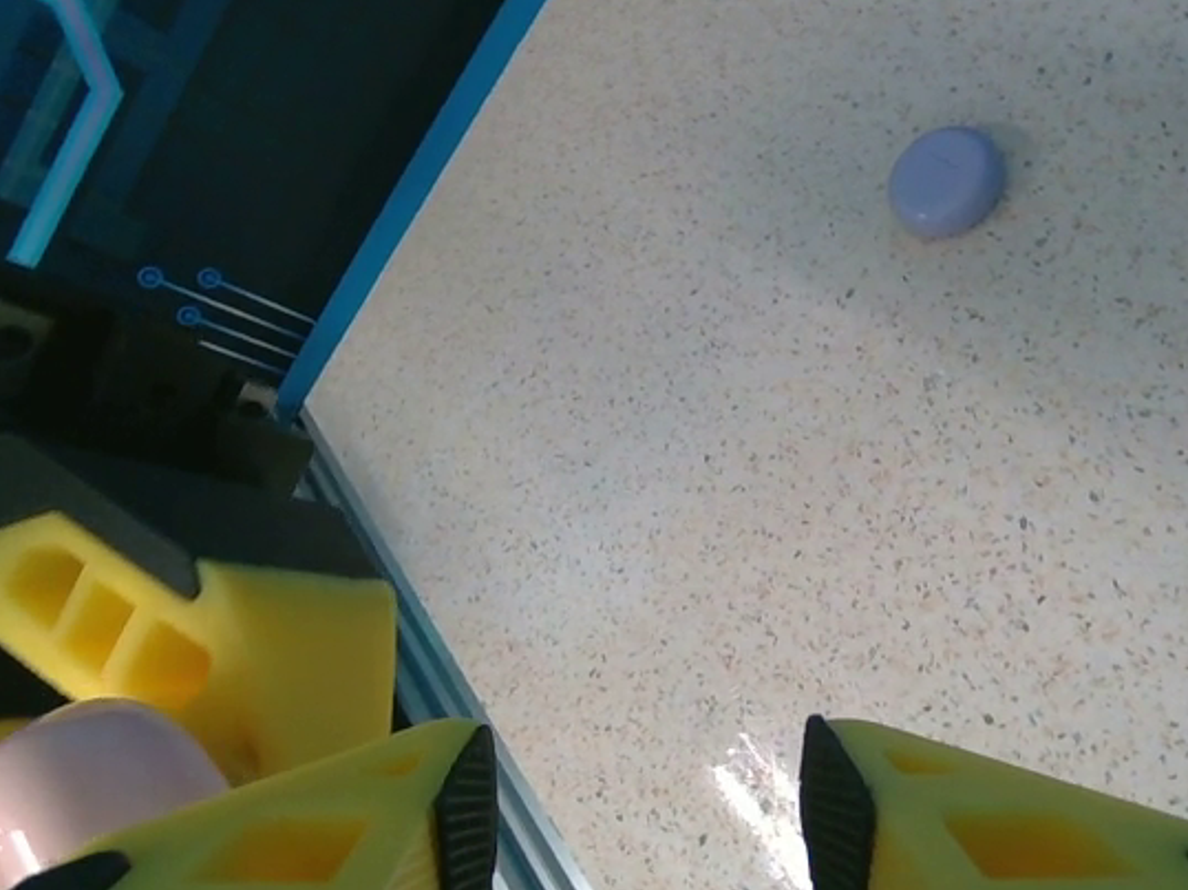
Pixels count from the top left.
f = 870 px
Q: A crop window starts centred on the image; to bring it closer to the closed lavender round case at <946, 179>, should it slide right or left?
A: right
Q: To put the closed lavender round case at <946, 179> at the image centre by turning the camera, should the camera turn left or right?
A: right
